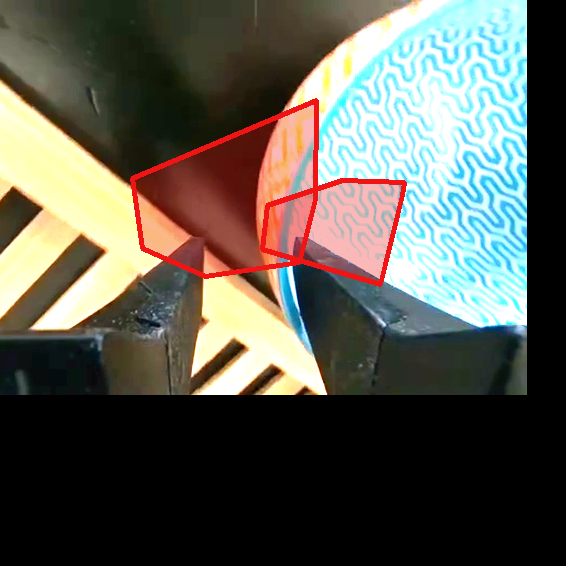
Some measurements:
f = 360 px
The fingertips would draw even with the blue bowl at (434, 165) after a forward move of 0.033 m.
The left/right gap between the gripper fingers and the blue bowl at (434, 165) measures 0.069 m to the right.
